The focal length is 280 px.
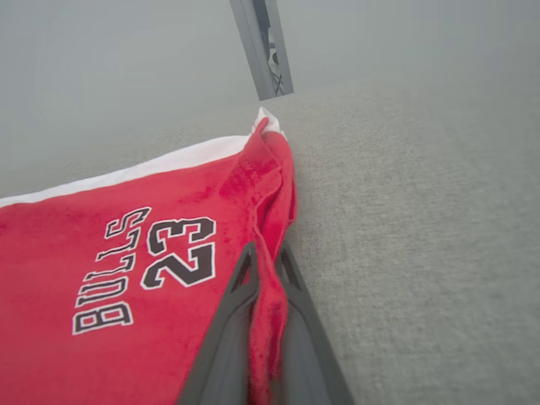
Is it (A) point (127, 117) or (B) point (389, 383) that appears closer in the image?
(B) point (389, 383)

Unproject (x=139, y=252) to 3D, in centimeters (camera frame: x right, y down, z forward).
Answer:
(-5.8, 2.2, 12.1)

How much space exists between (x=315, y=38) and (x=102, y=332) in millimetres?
552

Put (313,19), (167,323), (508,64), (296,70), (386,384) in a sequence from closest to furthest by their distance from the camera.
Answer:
(386,384) < (167,323) < (508,64) < (313,19) < (296,70)

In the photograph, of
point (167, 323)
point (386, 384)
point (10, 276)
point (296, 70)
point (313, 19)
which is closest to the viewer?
point (386, 384)

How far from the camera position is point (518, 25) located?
469mm

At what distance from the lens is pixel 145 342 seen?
90 millimetres

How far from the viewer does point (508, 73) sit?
0.639ft

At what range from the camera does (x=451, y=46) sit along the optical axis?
1.641ft

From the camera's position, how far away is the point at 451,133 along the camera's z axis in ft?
0.50

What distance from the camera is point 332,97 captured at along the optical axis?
0.23 metres

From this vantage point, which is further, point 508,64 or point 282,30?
point 282,30

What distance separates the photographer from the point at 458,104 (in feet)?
0.57

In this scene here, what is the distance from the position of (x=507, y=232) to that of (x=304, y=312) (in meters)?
0.08

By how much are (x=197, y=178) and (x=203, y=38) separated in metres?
0.46

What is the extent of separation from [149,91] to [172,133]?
0.38 meters

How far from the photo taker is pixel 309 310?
68mm

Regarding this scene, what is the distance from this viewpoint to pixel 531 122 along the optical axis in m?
0.14

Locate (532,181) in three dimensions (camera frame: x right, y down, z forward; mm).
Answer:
(108, -9, 114)

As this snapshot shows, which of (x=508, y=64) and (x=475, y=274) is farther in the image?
(x=508, y=64)

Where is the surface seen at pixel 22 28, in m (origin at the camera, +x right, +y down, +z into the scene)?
(-0.448, -0.317, 0.492)

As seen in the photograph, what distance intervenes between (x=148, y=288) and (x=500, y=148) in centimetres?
17.0

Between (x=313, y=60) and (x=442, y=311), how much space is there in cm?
53.9
